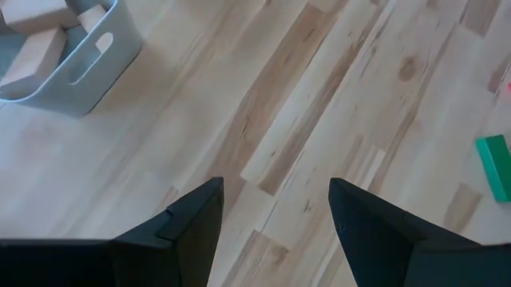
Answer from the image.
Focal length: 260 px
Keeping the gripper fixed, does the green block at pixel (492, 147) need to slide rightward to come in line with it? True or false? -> false
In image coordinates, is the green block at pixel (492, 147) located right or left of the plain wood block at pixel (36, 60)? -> right
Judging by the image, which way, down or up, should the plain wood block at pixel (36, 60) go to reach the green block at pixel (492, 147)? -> down
